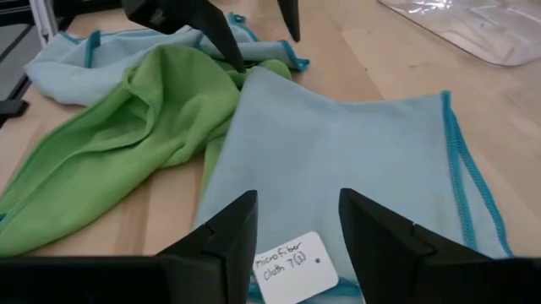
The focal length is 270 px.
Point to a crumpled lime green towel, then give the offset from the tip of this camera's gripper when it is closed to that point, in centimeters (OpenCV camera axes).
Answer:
[144, 127], offset (-12.9, -4.3, 14.4)

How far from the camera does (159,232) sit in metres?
0.207

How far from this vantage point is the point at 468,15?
1.201ft

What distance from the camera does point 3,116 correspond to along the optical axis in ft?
1.021

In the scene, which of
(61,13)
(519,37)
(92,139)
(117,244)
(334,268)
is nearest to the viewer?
(334,268)

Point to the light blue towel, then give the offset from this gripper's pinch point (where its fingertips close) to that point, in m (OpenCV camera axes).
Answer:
[338,152], offset (0.048, -0.020, 0.132)

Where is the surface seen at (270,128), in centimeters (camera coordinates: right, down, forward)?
(-0.1, -2.2, 23.9)

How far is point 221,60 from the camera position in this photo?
0.300m

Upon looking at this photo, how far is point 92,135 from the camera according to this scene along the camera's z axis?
0.260m

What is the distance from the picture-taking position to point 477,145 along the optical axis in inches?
9.17

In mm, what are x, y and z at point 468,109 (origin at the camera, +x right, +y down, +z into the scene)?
(189, -42, 260)

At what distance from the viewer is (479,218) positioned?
0.193 meters

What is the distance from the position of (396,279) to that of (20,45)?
59.4 cm

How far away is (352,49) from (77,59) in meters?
0.354

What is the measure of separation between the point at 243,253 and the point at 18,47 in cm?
55.2

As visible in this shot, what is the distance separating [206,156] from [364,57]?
227mm

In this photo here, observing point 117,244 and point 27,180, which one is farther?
point 27,180

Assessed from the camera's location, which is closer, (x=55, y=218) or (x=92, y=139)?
(x=55, y=218)

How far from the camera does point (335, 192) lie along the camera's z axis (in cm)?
21.5

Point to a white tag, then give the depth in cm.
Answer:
[293, 263], 18.1 cm
